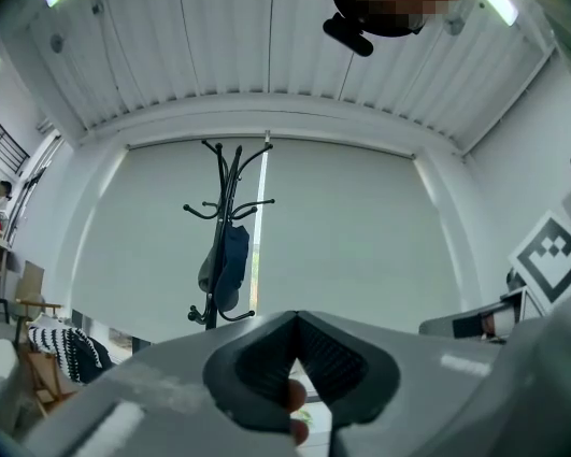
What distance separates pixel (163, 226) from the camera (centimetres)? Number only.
105.5
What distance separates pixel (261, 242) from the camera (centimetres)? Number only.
105.4
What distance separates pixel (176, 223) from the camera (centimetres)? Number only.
107.2
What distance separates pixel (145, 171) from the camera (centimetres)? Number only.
125.5
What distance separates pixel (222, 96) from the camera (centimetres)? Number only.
130.3
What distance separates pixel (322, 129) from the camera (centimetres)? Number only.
141.7
